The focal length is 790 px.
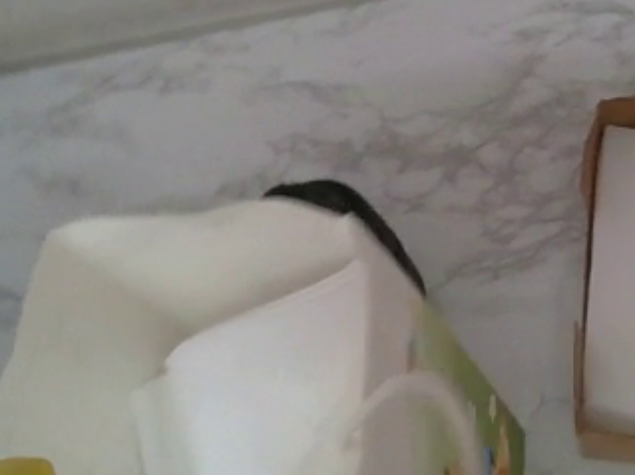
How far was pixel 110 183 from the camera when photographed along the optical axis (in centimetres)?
65.9

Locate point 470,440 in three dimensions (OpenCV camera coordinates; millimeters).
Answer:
(62, 82, 314)

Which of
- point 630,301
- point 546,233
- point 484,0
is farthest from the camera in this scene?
point 484,0

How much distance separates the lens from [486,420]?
35.2 centimetres

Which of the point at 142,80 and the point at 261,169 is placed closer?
the point at 261,169

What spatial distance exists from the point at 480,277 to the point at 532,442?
0.363 ft

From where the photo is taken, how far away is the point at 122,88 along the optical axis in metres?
0.711

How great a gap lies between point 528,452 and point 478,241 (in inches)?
5.55

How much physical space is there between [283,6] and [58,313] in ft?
1.555

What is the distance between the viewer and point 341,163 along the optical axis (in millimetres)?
583

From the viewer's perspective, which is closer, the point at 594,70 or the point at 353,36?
the point at 594,70

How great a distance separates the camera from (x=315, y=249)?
0.806 ft

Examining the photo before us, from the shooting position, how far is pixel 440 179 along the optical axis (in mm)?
544

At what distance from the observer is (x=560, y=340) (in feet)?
1.506

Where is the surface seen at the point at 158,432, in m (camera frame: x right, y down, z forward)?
(-0.057, 0.071, 0.303)

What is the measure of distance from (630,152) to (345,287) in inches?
12.12

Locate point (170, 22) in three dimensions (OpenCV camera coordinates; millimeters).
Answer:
(-130, -194, 724)

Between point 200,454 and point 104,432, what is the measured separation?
6.5 cm

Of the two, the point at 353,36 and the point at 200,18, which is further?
the point at 200,18

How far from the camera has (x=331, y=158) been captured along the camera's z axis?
58.8 cm

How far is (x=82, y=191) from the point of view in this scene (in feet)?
2.188

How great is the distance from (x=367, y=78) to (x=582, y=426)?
331 mm

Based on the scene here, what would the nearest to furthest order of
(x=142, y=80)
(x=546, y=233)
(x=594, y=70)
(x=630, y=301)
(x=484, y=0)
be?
(x=630, y=301) → (x=546, y=233) → (x=594, y=70) → (x=484, y=0) → (x=142, y=80)
